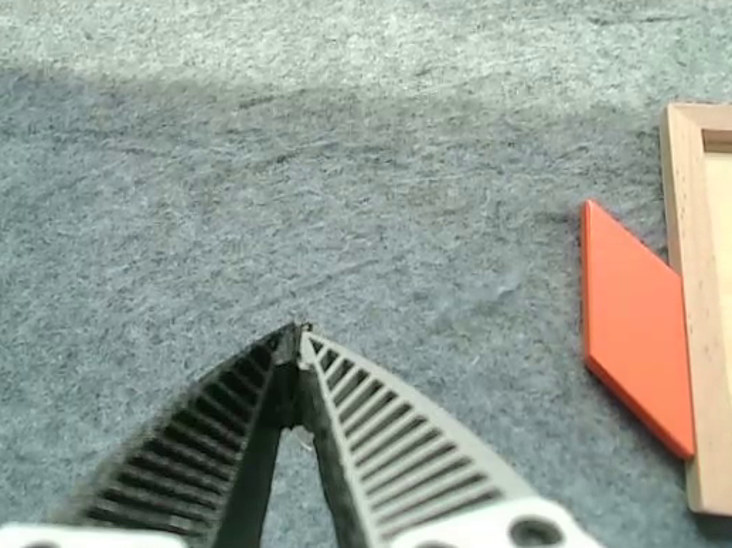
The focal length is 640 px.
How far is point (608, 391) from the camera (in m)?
0.176
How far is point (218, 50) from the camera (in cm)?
23.6
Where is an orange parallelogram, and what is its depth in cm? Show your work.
Position in the image: (637, 327)
Edge pixels: (582, 333), (685, 325)
Size in pixels = √((685 − 582)² + (333 − 325)²) = 103 px
True size ≈ 2.7 cm
Depth = focal length × true size / size in pixels = 640 × 2.7 / 103 = 16.8 cm
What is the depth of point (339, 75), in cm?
22.6
